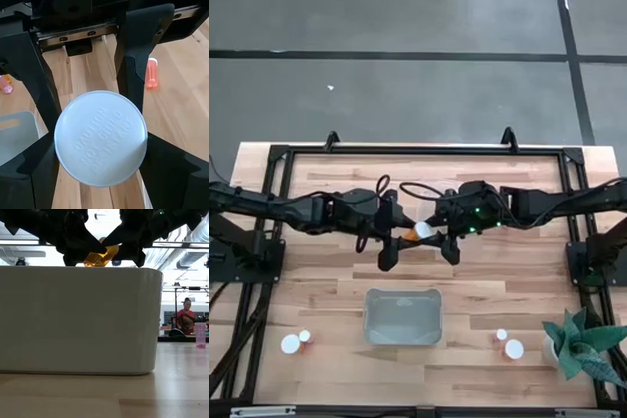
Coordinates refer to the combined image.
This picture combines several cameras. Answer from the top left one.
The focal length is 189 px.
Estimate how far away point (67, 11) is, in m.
0.112
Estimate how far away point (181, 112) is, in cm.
32.0
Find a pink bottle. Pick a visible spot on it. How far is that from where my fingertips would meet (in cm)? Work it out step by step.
Where the fingertips would meet: at (101, 135), depth ≈ 10.9 cm
Pink bottle: at (152, 72), depth ≈ 37.0 cm
Ahead = object depth − fingertip depth = 37.0 − 10.9 = 26.1 cm
Right of the fingertips ≈ 12.6 cm
Down from the fingertips ≈ -8.1 cm
Straight-line distance = √(ahead² + right² + down²) = √(26.1² + 12.6² + (-8.1)²) = 30.1 cm
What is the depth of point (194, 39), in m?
0.417
